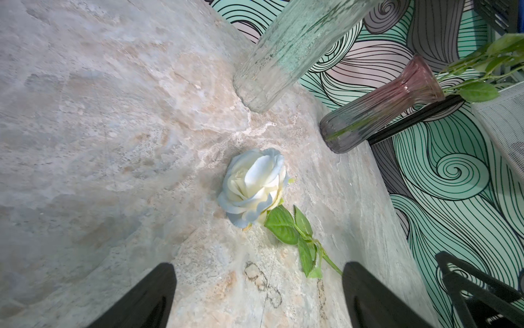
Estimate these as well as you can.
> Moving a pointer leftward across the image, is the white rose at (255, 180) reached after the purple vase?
Yes.
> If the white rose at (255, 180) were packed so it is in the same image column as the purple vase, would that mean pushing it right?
Yes.
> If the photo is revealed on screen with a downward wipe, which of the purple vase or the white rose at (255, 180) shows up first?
The purple vase.
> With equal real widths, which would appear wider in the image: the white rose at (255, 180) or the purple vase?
The white rose.
